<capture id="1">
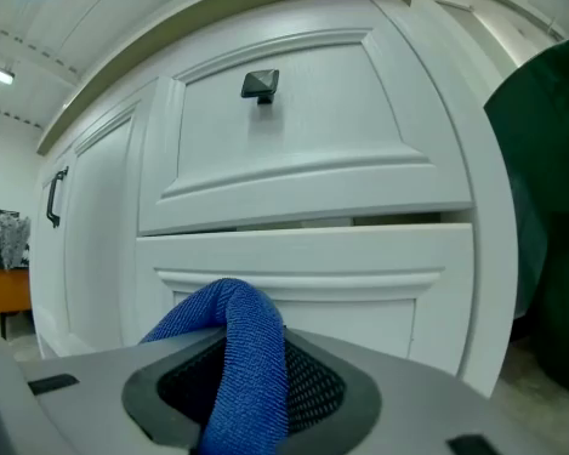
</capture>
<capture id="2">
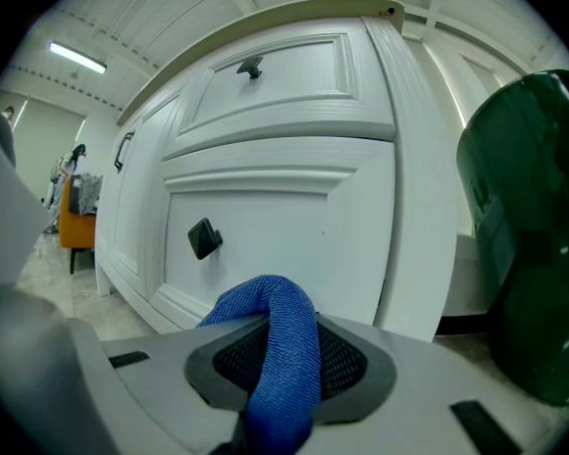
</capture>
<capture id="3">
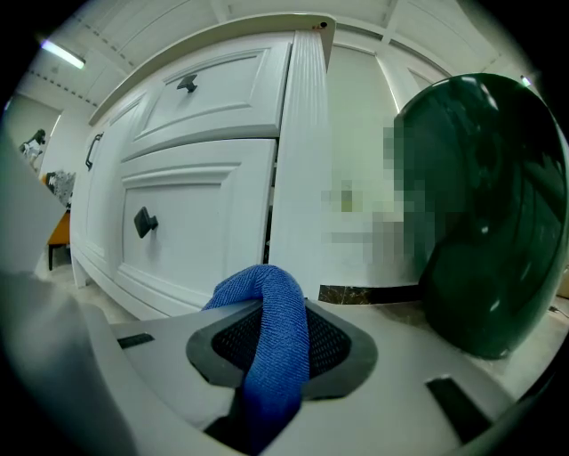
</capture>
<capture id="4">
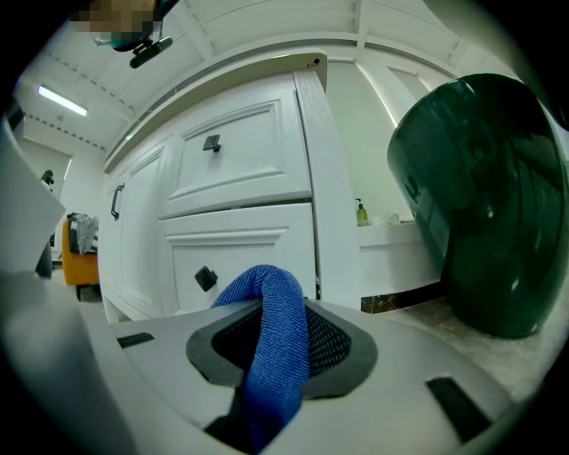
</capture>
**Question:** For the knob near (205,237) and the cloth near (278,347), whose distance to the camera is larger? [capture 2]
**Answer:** the knob

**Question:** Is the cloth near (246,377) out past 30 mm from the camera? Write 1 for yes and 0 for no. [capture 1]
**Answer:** 1

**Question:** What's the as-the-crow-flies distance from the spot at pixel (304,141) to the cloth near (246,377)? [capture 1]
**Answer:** About 148 mm, straight-line.

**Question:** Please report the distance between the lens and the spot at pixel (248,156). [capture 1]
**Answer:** Around 135 mm.

